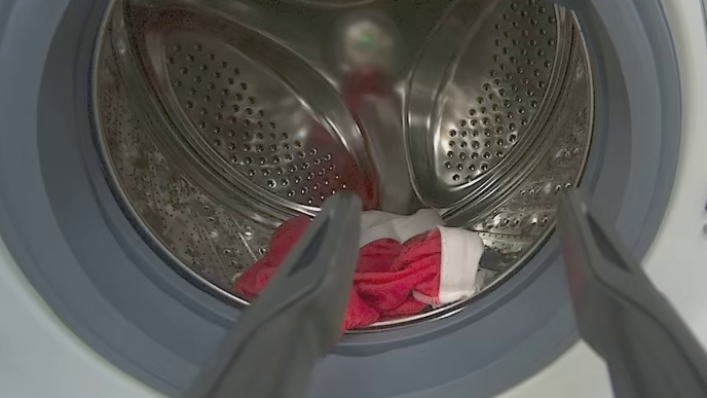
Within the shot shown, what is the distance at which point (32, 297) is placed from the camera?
285mm

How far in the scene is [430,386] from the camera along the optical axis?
1.032ft

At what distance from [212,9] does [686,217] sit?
509 millimetres

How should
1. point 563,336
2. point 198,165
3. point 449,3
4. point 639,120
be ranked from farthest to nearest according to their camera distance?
point 198,165 > point 449,3 > point 563,336 > point 639,120

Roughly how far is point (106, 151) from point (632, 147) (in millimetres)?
303

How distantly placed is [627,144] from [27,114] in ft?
0.91

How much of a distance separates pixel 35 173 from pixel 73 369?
0.12 metres

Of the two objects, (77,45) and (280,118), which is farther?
(280,118)

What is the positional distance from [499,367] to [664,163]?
15.7 cm

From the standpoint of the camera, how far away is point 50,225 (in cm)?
26.4

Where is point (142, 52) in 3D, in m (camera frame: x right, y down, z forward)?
(-0.228, -0.161, 0.594)

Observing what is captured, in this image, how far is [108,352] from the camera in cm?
29.8

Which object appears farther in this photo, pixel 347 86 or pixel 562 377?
pixel 347 86

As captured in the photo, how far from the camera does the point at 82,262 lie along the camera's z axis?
0.915ft

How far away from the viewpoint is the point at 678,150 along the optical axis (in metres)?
0.23

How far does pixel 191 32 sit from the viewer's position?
582mm

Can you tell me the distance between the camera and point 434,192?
2.067ft

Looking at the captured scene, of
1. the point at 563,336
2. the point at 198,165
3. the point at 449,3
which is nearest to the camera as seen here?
the point at 563,336

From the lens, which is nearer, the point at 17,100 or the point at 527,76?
the point at 17,100

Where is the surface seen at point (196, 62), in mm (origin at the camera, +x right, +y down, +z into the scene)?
(-173, -154, 599)

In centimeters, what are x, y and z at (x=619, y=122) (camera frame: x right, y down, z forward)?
(13.7, -3.9, 23.8)

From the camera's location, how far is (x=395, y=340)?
1.189ft

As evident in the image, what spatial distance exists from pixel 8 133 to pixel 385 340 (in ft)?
0.81
